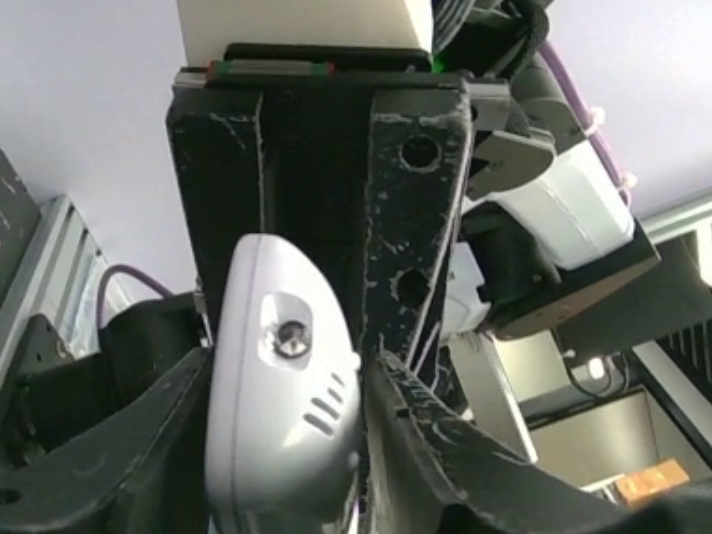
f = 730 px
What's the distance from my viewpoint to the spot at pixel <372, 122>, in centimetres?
15.7 cm.
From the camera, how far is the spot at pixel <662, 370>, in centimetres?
455.8 cm.
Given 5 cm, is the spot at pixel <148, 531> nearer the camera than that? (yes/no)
No.
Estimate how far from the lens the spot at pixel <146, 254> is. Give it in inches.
31.6 in.
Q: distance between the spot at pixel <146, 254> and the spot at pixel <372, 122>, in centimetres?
68.9 cm.
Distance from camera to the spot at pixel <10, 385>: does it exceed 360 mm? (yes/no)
Yes.
